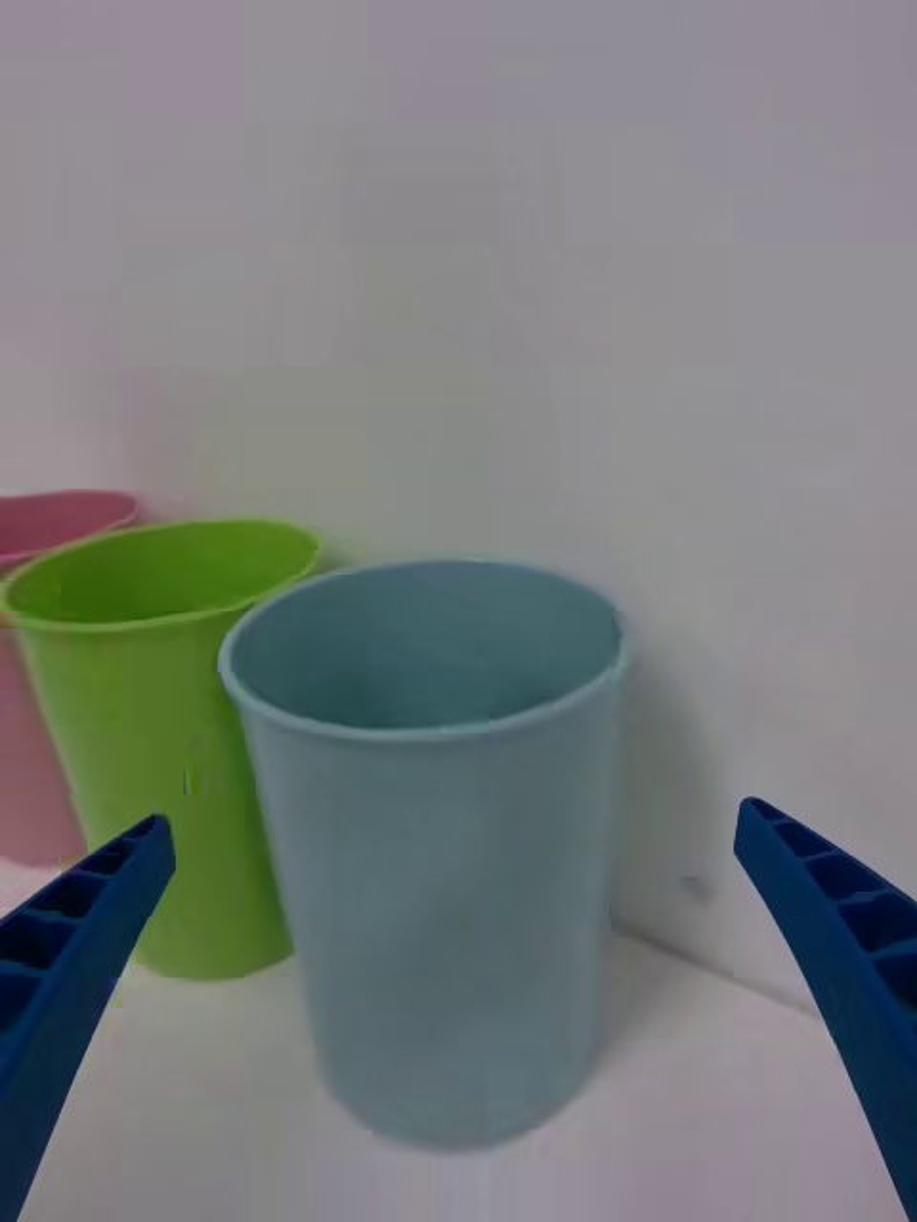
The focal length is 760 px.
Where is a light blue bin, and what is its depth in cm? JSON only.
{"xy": [440, 955], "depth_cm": 28.7}
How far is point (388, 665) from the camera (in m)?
0.380
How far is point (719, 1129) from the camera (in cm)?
33.9
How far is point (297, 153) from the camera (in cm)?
37.4
